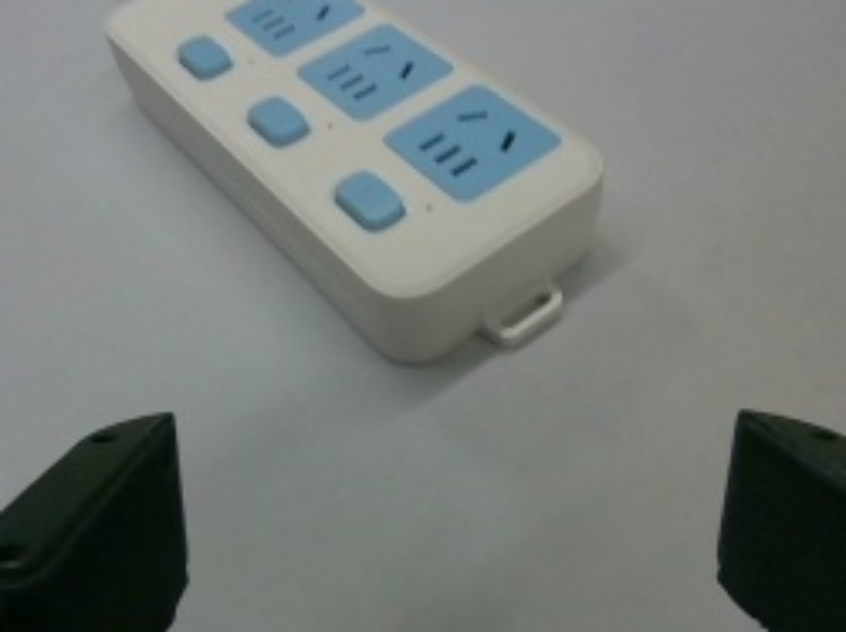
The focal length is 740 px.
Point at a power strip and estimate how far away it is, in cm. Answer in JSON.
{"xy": [417, 187], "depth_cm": 18.2}
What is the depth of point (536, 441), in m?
0.179
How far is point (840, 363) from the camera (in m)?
0.183
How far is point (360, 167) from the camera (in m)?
0.189
